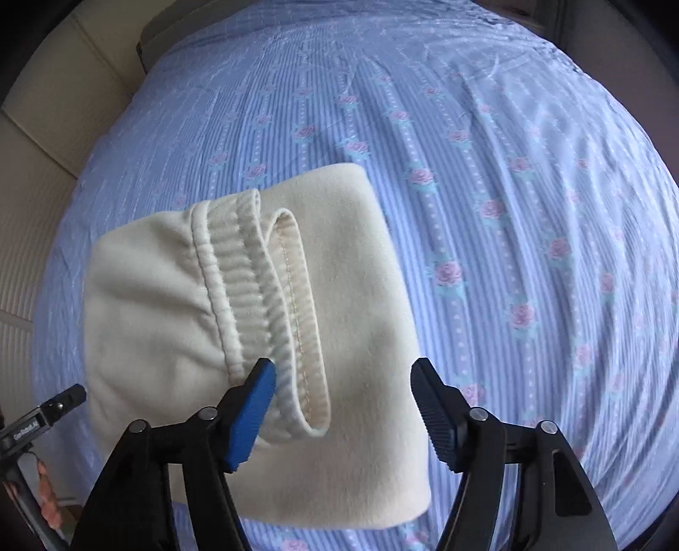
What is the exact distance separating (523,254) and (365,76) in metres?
0.291

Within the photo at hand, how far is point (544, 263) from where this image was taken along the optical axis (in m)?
0.151

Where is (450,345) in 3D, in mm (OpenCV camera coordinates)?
(68, 35, 153)

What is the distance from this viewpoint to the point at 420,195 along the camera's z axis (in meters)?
0.188

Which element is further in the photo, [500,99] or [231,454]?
[500,99]

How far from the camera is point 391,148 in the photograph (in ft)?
0.682

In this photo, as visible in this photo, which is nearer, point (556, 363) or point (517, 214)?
point (556, 363)

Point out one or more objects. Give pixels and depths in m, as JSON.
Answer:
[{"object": "pants", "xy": [361, 318], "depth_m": 0.166}, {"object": "ribbed waistband", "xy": [251, 288], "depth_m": 0.146}, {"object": "sheet", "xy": [531, 212], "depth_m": 0.163}]

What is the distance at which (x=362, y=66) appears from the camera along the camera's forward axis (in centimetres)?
26.9

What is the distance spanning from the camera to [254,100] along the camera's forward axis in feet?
0.939

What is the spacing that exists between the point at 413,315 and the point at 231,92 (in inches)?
17.69

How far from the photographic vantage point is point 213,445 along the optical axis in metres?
0.058

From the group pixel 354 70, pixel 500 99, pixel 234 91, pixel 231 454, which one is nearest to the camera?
pixel 231 454

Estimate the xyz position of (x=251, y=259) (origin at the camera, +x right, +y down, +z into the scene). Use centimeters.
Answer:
(-5.5, -1.8, 14.8)

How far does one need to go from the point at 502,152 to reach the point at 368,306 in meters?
0.191

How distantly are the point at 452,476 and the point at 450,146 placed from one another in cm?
26.5

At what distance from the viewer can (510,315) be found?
148 mm

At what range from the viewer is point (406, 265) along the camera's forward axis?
0.174 m
